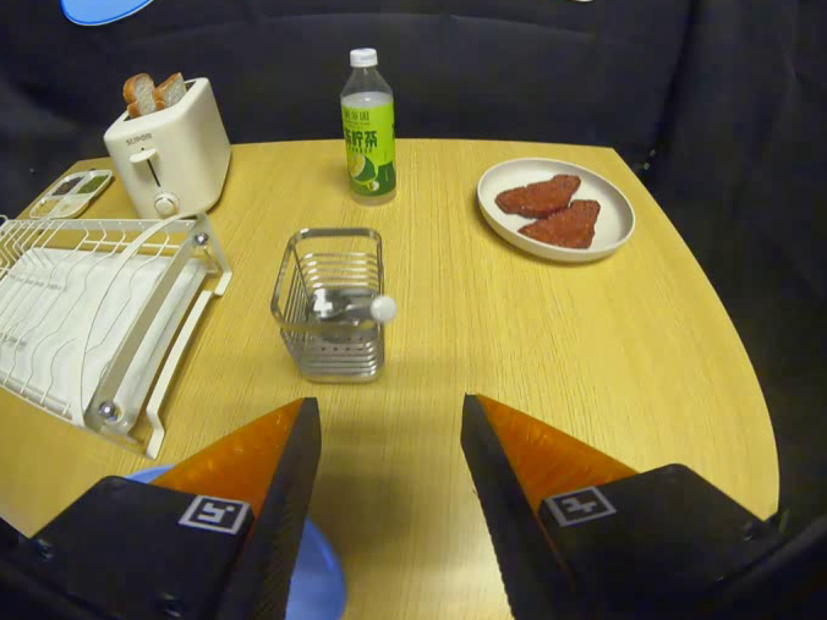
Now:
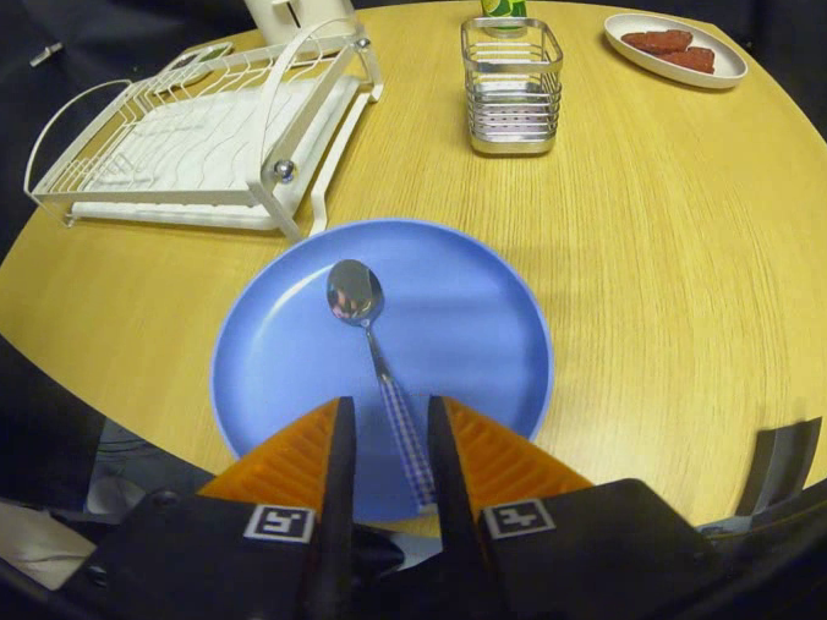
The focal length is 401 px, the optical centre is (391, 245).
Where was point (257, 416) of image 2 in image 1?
hidden
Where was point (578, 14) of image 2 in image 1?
[458, 157]
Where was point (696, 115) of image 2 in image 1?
[558, 303]
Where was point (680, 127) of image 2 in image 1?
[536, 328]
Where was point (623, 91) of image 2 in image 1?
[480, 278]
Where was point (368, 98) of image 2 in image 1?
[212, 293]
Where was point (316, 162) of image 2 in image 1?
[153, 370]
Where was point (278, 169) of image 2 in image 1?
[102, 410]
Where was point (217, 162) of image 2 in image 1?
[73, 340]
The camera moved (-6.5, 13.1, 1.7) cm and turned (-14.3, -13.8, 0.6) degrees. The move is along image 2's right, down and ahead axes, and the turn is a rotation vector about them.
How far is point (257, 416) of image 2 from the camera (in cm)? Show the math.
Match in image 1: hidden, so can't triangulate
Depth ≈ 22.0 cm
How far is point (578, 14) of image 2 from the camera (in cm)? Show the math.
Match in image 1: (458, 157)
Lens distortion: too large to triangulate
Depth ≈ 48.0 cm
